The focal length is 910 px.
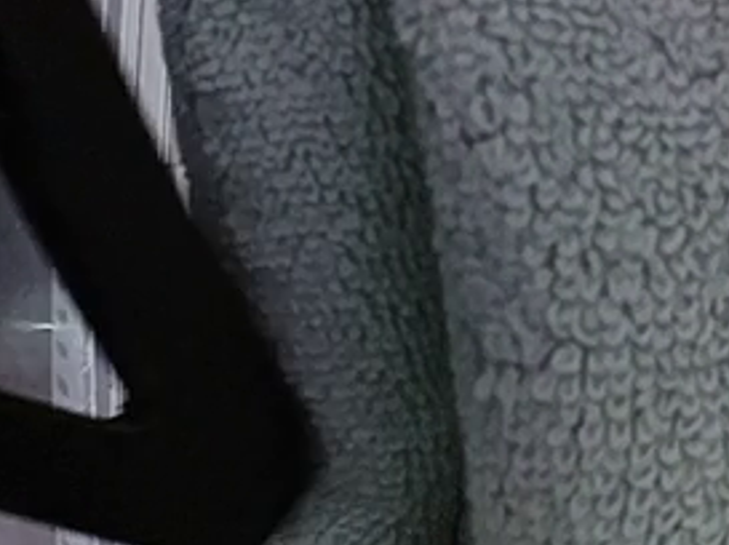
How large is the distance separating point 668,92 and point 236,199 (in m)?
0.04

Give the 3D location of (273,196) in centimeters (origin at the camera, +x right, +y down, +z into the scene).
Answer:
(-0.8, -0.7, 7.9)

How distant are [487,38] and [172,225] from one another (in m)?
0.03

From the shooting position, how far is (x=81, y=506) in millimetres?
75

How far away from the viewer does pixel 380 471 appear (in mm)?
81

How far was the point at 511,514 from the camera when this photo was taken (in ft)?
0.24

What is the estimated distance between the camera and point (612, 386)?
0.07 metres

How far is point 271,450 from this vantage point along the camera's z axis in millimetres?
82

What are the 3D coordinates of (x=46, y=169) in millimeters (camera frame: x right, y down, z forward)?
(-26, -8, 72)

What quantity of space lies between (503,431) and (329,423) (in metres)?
0.02

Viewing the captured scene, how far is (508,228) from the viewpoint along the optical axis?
69mm

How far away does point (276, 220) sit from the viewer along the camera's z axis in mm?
79

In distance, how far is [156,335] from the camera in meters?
0.08

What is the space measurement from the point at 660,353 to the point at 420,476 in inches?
1.03

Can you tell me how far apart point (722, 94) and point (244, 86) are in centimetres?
4.0

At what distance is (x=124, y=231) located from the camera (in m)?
0.07

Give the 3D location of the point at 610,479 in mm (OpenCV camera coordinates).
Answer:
(19, 16, 68)
